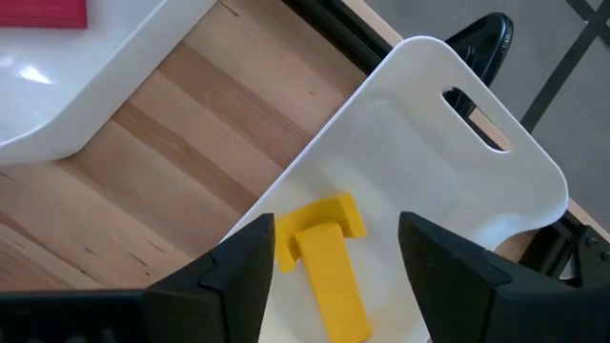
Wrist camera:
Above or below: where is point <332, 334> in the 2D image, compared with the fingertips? below
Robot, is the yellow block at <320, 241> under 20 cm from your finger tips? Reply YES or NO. YES
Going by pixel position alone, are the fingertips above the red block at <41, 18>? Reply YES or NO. NO
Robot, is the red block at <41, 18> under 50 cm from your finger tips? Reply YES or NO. YES
